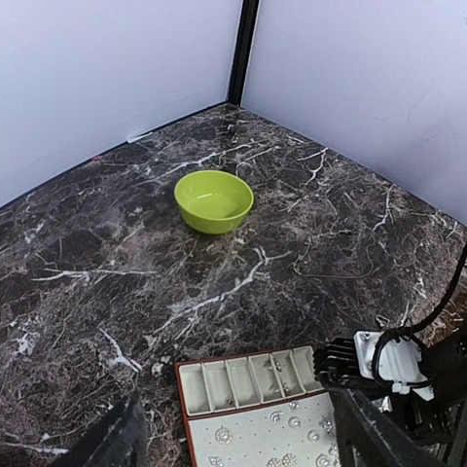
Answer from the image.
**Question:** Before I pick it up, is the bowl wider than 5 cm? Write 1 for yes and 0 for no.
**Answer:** 1

